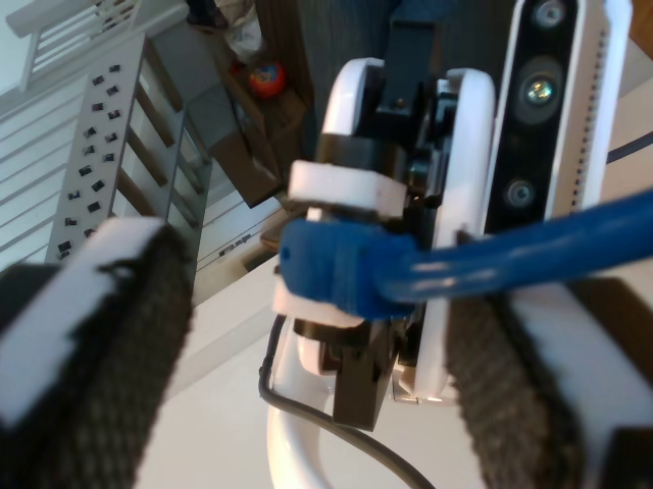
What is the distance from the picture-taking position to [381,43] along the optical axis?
1.140m

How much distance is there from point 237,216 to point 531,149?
4.501 metres

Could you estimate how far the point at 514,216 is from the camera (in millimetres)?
151

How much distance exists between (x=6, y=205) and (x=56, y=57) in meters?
0.854

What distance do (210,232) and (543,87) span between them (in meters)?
4.560

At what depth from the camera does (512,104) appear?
5.82 inches

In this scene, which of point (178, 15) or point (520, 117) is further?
point (178, 15)

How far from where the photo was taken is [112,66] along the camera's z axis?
3.287m

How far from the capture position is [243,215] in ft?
15.014

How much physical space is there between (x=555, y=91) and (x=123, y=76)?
345.2 centimetres

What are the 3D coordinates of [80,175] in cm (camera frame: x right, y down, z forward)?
(-132.4, -34.8, 326.4)

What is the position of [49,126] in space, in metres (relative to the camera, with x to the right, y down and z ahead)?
(-1.507, -0.614, 3.319)

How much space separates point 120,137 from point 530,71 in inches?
134.12

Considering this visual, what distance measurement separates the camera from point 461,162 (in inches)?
5.81

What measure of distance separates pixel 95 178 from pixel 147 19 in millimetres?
870

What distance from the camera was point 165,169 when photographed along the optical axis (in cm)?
403.3

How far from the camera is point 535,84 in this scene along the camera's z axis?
14.6 centimetres

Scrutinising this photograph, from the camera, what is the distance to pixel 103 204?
3261mm

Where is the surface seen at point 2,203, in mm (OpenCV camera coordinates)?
(-1786, -212, 3375)

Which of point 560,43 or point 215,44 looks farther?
point 215,44

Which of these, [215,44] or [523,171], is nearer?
[523,171]
